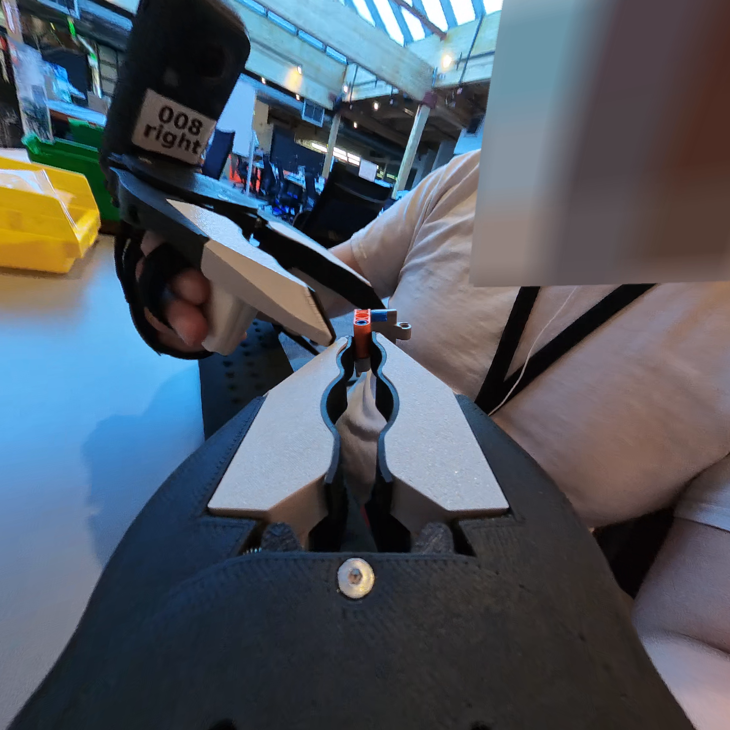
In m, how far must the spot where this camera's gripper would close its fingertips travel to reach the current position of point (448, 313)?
0.188

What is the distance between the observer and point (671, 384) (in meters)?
0.216

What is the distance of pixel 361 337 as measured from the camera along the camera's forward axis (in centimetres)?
13.7

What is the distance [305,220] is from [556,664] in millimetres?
1331

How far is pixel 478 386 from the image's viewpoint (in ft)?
0.959

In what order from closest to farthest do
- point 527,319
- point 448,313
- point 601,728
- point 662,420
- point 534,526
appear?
1. point 601,728
2. point 534,526
3. point 662,420
4. point 527,319
5. point 448,313

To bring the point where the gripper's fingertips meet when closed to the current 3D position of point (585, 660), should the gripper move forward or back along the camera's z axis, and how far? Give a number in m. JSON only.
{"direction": "back", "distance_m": 0.111}

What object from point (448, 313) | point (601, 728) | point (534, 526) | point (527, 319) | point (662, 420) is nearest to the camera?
point (601, 728)

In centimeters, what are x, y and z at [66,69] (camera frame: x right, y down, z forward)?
(-467.6, -463.4, 479.5)

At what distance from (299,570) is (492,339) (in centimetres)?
27.8

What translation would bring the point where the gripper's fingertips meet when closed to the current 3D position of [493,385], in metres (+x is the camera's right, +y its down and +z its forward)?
(0.117, 0.033, 0.124)

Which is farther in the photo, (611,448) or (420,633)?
(611,448)

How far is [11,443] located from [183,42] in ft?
0.894

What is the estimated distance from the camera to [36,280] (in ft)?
1.298

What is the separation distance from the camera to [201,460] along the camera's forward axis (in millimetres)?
75

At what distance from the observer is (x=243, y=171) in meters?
4.224

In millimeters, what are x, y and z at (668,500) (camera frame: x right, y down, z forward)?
(233, 104, 235)

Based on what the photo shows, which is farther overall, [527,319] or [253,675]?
[527,319]

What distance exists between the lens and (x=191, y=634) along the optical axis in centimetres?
4.4

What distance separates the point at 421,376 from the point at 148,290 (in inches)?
5.60

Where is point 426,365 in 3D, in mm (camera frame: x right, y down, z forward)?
(65, 1, 324)

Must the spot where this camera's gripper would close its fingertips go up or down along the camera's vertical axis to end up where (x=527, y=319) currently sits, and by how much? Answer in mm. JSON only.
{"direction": "up", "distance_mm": 27}

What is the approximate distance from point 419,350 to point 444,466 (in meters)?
0.262

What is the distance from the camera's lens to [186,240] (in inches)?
5.02

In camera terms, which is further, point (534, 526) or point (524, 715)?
point (534, 526)

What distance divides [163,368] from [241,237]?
25.1 centimetres

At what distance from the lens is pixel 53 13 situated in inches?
179.87
